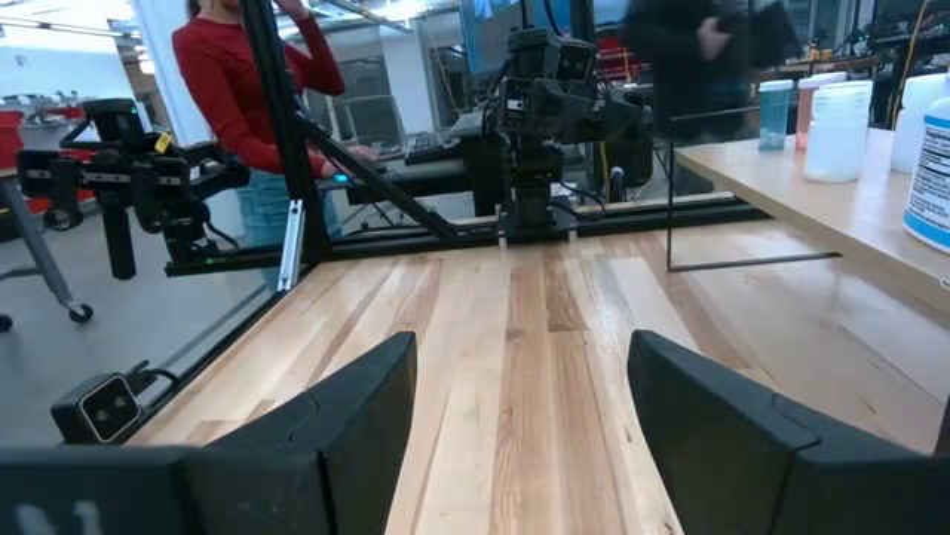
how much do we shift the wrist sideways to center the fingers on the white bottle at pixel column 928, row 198 191 mm right
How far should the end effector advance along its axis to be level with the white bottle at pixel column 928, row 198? 118 mm
